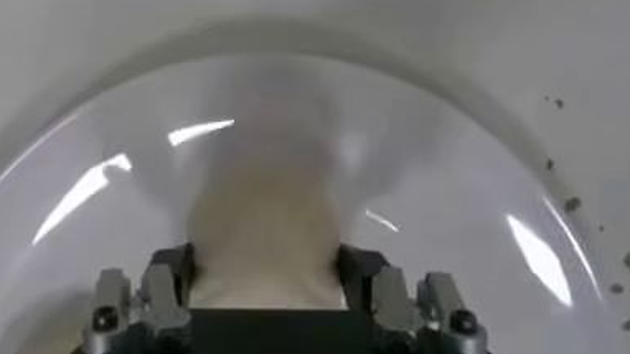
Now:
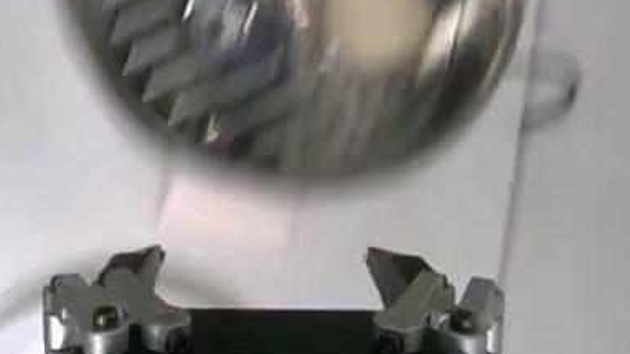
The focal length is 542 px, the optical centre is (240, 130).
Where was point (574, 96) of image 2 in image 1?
out of view
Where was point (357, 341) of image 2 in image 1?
on the gripper
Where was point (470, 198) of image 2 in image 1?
out of view
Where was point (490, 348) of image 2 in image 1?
on the gripper
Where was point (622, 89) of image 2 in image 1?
out of view
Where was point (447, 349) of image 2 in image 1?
on the gripper
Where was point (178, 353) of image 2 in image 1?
on the gripper
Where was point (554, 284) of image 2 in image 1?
out of view
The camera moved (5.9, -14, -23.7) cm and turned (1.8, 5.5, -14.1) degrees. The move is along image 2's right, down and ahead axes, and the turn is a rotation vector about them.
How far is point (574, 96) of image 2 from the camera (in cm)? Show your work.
Same point in image 1: out of view, so can't triangulate
Estimated depth ~ 54.2 cm
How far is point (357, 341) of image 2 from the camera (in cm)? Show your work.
Same point in image 1: it moves with the camera, so can't triangulate
Estimated depth ~ 15.1 cm
